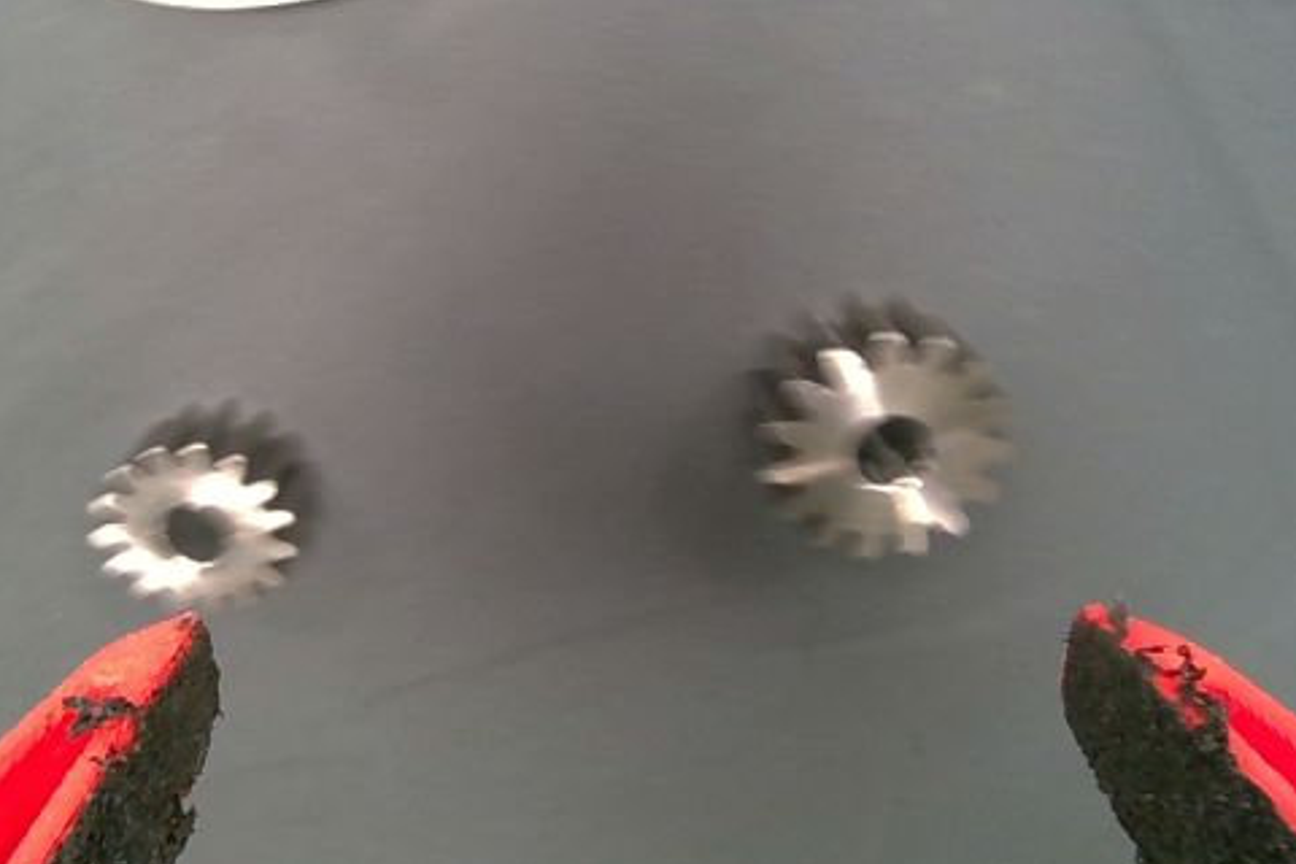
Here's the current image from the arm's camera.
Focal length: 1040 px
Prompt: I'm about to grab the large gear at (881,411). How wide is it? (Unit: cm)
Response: The large gear at (881,411): about 5.1 cm.

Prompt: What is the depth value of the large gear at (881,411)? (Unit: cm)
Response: Maybe 21.2 cm.

